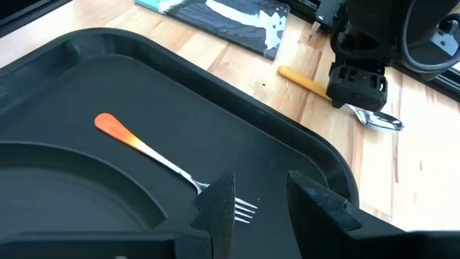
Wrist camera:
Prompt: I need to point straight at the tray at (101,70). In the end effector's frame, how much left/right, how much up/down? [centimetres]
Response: In the gripper's own frame, pointing the fingers straight at the tray at (101,70) calls for a shift of 16.3 centimetres left and 3.1 centimetres up.

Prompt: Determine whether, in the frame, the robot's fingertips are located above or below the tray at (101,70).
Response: The robot's fingertips appear below the tray at (101,70) in the frame.

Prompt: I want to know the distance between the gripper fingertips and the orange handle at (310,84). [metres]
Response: About 0.279 metres from the orange handle at (310,84).

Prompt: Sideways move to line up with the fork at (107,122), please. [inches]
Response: Looks like 5.5 inches left.

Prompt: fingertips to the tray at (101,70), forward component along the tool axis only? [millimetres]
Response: About 179 millimetres along the axis.

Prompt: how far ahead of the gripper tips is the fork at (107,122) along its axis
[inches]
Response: About 5.1 inches.

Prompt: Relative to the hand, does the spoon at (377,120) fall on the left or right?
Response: That's right.

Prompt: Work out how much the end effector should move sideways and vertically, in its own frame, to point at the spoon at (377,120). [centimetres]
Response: The gripper should go 18.6 centimetres right and 4.4 centimetres down.

